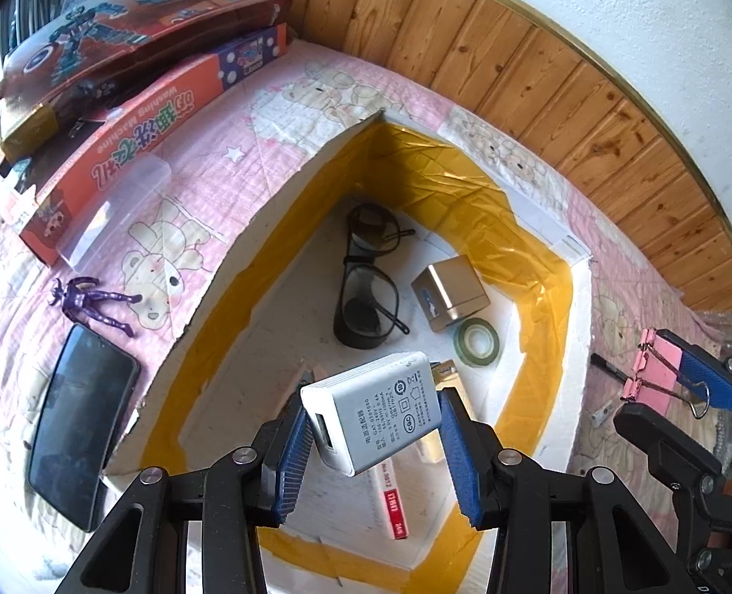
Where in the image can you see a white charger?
[375, 420]

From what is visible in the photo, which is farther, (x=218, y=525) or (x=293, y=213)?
(x=293, y=213)

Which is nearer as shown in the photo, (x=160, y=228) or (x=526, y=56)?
(x=160, y=228)

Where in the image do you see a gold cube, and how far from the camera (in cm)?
(451, 293), 26.4 cm

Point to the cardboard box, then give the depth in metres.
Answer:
(580,299), 0.223 metres

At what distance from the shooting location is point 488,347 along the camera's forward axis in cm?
29.7

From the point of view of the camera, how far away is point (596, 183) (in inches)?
18.51

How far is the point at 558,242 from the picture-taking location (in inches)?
9.67

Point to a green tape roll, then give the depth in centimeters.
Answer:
[477,342], 29.8 centimeters

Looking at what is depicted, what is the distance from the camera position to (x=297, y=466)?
8.3cm

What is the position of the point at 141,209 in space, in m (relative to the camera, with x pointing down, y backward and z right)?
(-0.091, -0.265, -0.229)

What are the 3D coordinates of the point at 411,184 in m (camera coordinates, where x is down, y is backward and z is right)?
(-0.102, -0.281, 0.041)

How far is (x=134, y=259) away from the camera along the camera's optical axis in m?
0.246

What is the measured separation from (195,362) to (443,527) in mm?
230

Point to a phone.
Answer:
(77, 420)

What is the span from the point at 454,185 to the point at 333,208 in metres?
0.121

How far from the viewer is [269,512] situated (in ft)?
0.203

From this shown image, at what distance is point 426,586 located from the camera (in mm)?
168

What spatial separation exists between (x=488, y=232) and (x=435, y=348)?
0.119 meters

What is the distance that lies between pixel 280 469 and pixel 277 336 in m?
0.192

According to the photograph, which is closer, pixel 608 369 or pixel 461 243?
pixel 461 243

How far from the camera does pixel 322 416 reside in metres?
0.093
